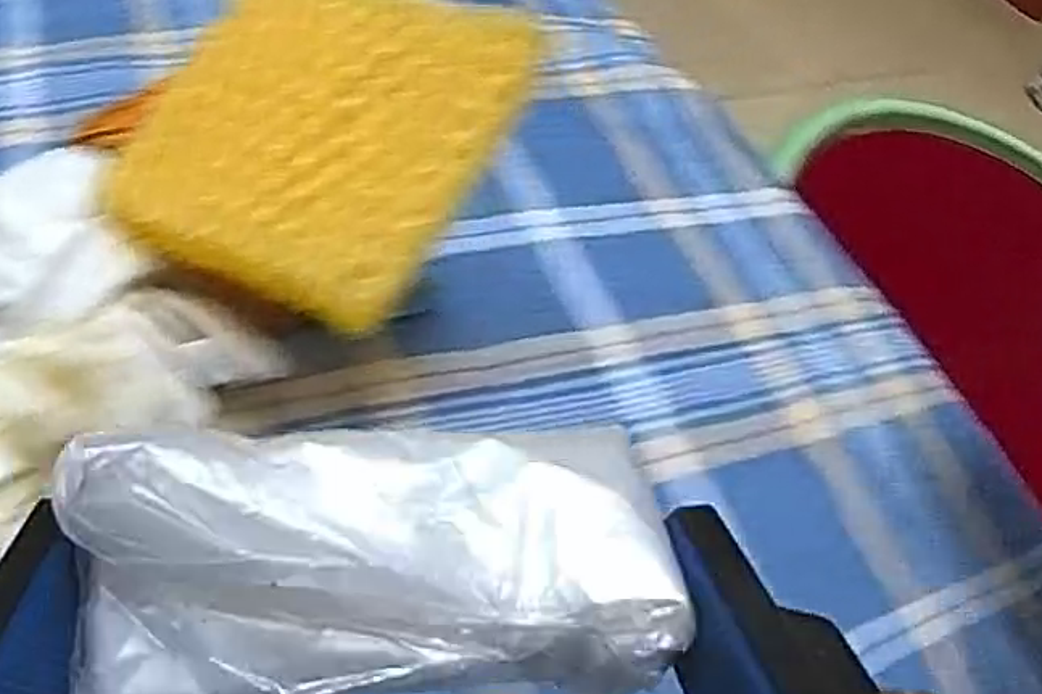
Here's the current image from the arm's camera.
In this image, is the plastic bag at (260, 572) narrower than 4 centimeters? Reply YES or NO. YES
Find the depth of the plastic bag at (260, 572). around 10 centimeters
